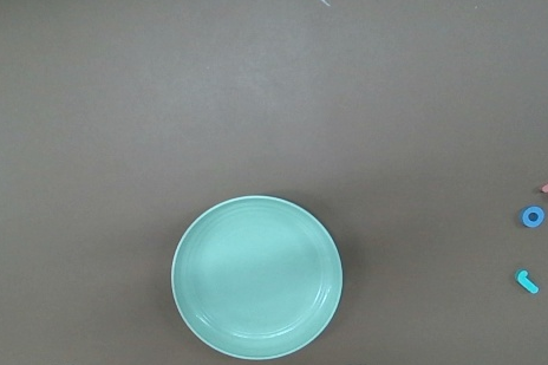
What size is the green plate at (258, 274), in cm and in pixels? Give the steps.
Physical size ≈ 19.8 cm
Edges: (171, 277), (341, 277)
Size in pixels = 341 − 171 = 170 px
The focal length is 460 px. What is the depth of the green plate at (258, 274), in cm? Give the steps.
Depth = focal length × physical size ÷ size in pixels = 460 × 19.8 ÷ 170 = 53.6 cm
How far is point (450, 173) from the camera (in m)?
0.528
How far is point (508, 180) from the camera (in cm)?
52.6
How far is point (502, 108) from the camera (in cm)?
51.5
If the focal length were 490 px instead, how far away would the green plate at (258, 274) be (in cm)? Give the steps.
Depth = focal length × physical size ÷ size in pixels = 490 × 19.8 ÷ 170 = 57.1 cm
